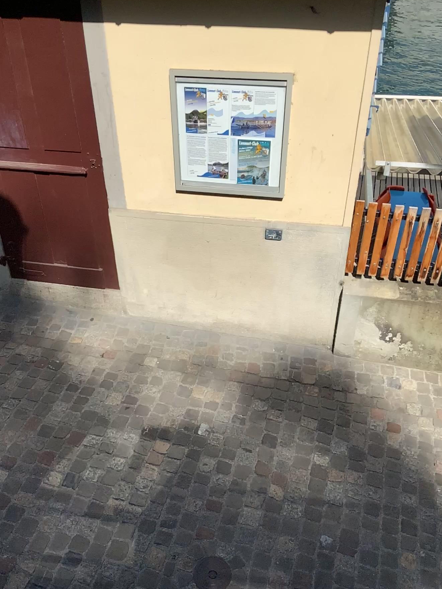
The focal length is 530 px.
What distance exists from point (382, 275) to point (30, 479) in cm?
255

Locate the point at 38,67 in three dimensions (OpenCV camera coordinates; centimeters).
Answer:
(-109, -136, 319)

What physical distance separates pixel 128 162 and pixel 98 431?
5.69 feet

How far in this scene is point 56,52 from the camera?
3.13m

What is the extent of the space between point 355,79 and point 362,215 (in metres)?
0.86

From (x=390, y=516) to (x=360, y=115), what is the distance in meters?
2.26

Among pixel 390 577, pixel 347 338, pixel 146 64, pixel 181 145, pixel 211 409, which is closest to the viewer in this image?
pixel 390 577

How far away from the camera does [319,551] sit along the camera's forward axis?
2.80m

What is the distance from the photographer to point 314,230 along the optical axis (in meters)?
3.49

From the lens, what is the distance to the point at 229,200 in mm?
3482

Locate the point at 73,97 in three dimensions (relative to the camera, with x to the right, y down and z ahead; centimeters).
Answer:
(-91, -121, 327)

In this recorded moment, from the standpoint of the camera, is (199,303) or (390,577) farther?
(199,303)

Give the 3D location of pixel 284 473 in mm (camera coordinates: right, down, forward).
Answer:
(380, 1073, 3196)

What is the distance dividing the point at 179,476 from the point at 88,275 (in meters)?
1.70

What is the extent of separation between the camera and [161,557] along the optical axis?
2.74m

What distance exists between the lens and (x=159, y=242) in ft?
12.4

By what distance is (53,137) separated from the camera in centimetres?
346

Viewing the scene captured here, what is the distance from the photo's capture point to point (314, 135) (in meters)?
3.14

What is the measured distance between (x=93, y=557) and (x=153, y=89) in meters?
2.60

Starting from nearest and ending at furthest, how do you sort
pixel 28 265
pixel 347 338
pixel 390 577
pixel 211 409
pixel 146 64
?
pixel 390 577
pixel 146 64
pixel 211 409
pixel 347 338
pixel 28 265

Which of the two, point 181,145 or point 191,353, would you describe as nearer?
point 181,145

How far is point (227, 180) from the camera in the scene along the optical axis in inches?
134

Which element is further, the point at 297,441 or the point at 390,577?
the point at 297,441
